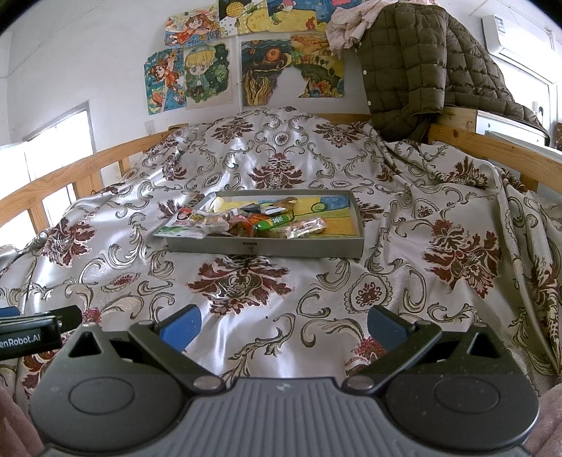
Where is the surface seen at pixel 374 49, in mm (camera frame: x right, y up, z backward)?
(355, 769, -772)

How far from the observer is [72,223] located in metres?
0.441

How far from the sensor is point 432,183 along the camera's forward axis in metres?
0.598

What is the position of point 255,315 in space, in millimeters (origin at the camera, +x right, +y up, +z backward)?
(-36, -89, -315)

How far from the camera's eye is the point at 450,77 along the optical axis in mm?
641

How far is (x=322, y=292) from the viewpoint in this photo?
35.7 centimetres

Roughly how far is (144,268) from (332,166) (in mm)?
615

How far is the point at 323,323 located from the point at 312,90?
1.236 metres

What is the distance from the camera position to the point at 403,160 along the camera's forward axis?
0.731 meters

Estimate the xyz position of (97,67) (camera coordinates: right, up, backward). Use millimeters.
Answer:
(-1169, 1100, -1017)

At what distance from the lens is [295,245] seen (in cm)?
40.9

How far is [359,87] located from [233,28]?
2.404 feet

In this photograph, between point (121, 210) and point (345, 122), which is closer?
point (121, 210)

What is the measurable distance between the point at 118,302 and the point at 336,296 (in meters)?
0.302

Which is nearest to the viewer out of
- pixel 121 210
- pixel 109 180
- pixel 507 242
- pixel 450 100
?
pixel 507 242

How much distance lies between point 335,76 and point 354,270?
117.1 centimetres

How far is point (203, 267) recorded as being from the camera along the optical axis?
41.1 cm

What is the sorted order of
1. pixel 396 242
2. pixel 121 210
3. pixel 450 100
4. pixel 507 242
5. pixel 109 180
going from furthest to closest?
pixel 109 180 → pixel 450 100 → pixel 121 210 → pixel 396 242 → pixel 507 242

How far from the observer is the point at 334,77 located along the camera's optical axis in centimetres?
111.5

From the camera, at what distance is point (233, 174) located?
749mm

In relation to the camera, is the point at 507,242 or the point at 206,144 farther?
the point at 206,144

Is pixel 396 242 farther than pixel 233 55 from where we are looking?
No

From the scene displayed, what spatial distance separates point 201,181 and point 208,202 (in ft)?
0.537
